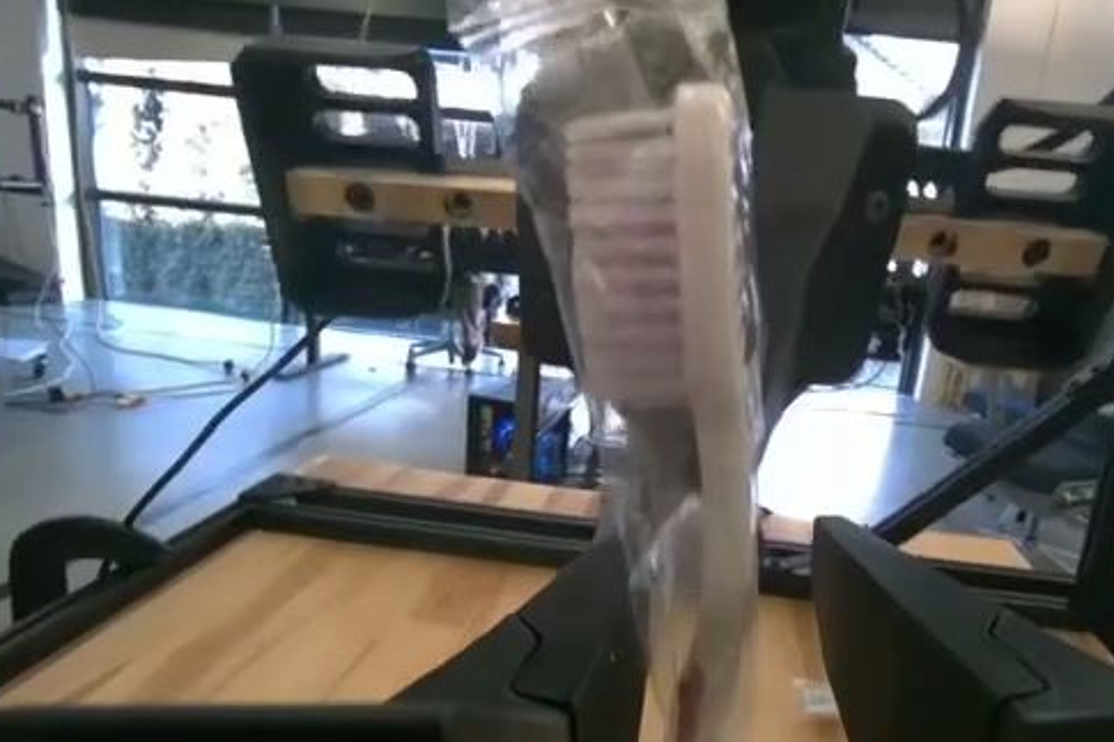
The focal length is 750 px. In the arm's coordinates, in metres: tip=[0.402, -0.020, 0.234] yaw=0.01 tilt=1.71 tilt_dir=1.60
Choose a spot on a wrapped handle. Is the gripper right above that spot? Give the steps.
Wrapped handle: pixel (701, 609)
Going straight down, the gripper lands: below the picture
Error right in the picture ≈ -0.006 m
Error up in the picture ≈ -0.026 m (measured in the arm's xy plane; from this camera angle, the point appears above the landing spot)
Picture right, in the arm's axes = (cos(yaw), sin(yaw)) = (cos(0.01), sin(0.01)) = (1.000, 0.010)
Picture up, in the arm's axes = (-sin(yaw), cos(yaw)) = (-0.010, 1.000)
Move = error right × picture right + error up × picture up = -0.006 × (1.000, 0.010) + (-0.026) × (-0.010, 1.000) = (-0.006, -0.026) m
New position = tip + move = (0.402, -0.020) + (-0.006, -0.026) = (0.396, -0.046) m
Distance to move = √((-0.006)² + (-0.026)²) = 0.027 m
Lined up (within 0.02 m)? 0.027 ≥ 0.02, so no
